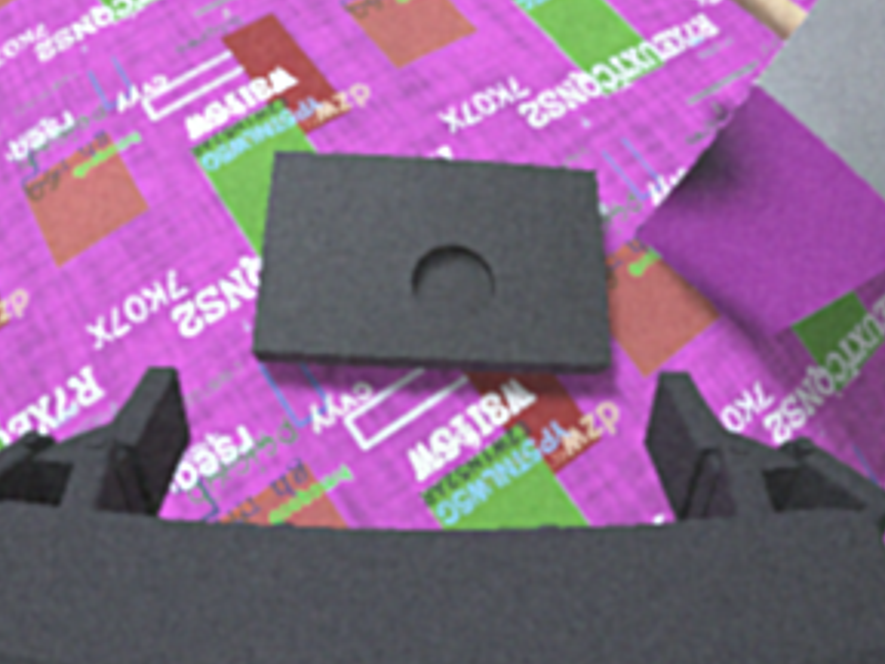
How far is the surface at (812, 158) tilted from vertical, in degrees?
1

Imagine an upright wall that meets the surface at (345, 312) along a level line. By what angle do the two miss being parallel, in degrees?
90

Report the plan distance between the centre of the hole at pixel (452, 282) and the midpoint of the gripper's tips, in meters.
0.061

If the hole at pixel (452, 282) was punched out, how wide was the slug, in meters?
0.030

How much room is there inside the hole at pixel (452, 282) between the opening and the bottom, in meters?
0.006

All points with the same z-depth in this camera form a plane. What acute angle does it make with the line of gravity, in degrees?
73

